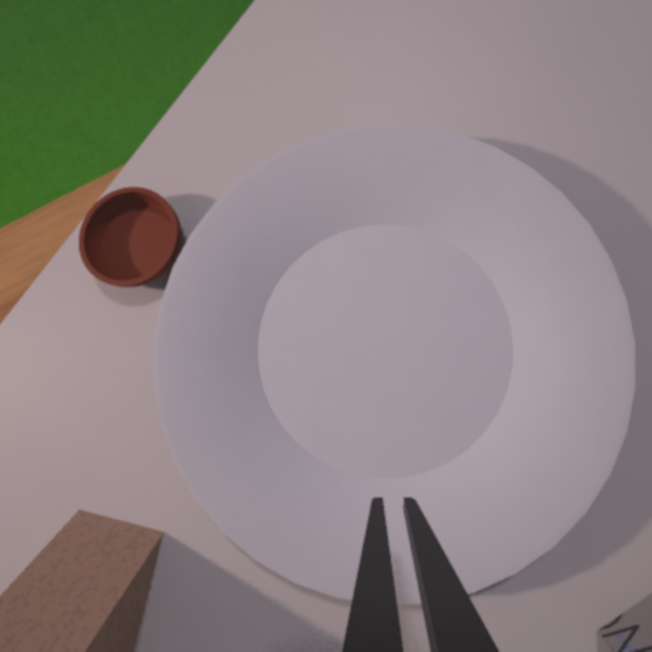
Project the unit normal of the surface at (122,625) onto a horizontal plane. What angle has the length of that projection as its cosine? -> 0°
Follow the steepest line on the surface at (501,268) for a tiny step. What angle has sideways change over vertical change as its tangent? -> 69°
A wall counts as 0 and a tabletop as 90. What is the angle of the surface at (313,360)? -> 90°
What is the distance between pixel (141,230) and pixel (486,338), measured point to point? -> 18cm
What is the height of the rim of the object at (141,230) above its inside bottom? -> 1cm
